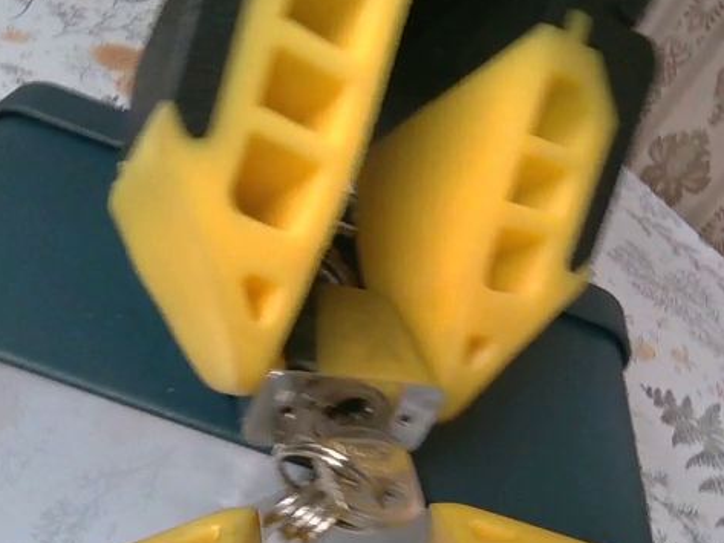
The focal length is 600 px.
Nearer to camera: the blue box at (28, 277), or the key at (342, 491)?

the key

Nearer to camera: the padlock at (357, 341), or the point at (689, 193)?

the padlock at (357, 341)

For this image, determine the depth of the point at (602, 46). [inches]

around 3.8 inches

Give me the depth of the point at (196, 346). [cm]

around 8.5 centimeters

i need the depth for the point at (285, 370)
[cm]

around 8.0 centimeters

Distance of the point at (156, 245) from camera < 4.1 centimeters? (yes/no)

no

